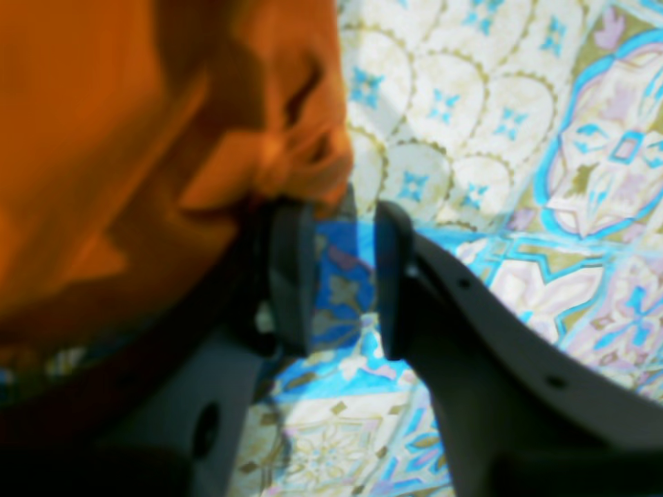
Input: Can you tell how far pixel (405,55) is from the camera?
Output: 4.4 in.
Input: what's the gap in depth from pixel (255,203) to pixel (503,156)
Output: 1.2 in.
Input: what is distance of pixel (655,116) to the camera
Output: 6.0 in.
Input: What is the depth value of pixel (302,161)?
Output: 4.2 in.
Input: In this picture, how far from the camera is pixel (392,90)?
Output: 4.6 in.
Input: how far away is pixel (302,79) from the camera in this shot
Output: 3.8 in.
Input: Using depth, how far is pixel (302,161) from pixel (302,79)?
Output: 0.8 in.
